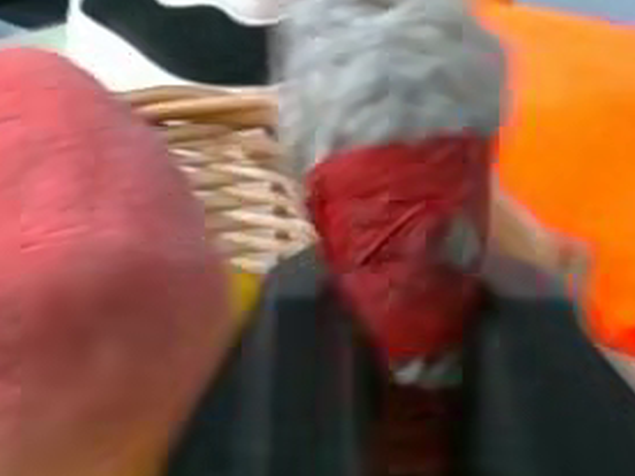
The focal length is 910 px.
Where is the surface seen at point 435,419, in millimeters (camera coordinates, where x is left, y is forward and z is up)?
(-10, 78, -16)

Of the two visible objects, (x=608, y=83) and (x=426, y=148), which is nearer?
(x=426, y=148)

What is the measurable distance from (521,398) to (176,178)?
0.285ft

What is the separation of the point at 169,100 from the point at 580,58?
0.800 feet

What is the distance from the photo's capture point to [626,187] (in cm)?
37.8

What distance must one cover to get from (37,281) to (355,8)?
6.7 centimetres

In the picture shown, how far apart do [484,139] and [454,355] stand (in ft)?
0.059

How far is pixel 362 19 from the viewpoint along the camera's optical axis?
0.238 ft

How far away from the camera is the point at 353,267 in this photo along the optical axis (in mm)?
74

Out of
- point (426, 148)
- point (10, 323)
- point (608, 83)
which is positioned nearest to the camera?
point (426, 148)

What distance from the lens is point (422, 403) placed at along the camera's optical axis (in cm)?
7.7

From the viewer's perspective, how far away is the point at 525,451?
0.063 meters

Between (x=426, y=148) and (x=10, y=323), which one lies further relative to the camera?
(x=10, y=323)

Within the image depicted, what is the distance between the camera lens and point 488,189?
0.074 metres

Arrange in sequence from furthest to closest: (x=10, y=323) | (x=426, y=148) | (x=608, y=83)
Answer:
(x=608, y=83) → (x=10, y=323) → (x=426, y=148)

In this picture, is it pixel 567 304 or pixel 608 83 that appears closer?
pixel 567 304

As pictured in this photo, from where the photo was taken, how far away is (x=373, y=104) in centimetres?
7.1

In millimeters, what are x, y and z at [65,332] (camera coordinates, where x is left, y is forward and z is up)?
(34, 123, -13)

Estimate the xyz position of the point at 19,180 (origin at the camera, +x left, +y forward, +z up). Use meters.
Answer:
(0.041, 0.126, 0.008)

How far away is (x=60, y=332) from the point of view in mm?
122

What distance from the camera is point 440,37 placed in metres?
0.072

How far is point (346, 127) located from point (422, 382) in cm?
2.2
